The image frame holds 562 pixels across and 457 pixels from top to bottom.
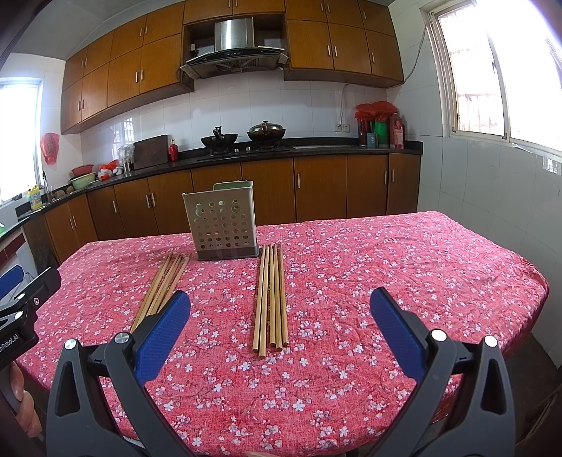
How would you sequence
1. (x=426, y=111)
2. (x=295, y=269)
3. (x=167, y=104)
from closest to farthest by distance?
(x=295, y=269), (x=426, y=111), (x=167, y=104)

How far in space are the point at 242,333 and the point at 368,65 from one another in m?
2.163

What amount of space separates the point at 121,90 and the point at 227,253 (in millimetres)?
2068

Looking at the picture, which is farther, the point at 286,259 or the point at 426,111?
the point at 426,111

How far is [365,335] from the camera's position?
0.758 ft

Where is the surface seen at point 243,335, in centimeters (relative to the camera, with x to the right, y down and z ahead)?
(-4.7, 13.5, 24.7)

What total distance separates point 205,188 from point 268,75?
4.247 feet

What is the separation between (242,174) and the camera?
1528 millimetres

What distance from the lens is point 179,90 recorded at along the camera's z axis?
1.565 metres

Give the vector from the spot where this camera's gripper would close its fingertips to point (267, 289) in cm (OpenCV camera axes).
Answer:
(-2.2, 5.8, 19.7)

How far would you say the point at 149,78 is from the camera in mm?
1289

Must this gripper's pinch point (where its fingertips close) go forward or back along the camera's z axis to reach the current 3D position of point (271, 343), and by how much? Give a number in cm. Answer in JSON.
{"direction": "forward", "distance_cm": 10.1}

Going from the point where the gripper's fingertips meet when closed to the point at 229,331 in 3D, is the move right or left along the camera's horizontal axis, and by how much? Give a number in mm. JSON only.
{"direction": "left", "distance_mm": 67}

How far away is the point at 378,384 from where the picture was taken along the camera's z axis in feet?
0.540

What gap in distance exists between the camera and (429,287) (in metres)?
0.286

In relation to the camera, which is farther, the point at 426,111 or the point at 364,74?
the point at 364,74

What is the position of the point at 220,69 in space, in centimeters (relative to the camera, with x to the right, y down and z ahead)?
(-54.4, -143.5, 151.3)

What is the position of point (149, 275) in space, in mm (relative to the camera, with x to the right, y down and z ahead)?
(-264, 95, 373)

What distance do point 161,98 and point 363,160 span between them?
2000 millimetres

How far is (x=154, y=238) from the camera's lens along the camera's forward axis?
541 mm

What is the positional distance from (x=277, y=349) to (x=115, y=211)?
1955 mm

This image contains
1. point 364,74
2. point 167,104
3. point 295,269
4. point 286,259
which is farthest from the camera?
point 167,104

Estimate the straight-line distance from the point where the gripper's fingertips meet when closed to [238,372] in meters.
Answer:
0.145

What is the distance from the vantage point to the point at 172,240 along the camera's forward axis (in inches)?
20.55

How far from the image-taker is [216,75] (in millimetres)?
1659

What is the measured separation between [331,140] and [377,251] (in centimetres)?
188.5

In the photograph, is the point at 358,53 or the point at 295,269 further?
the point at 358,53
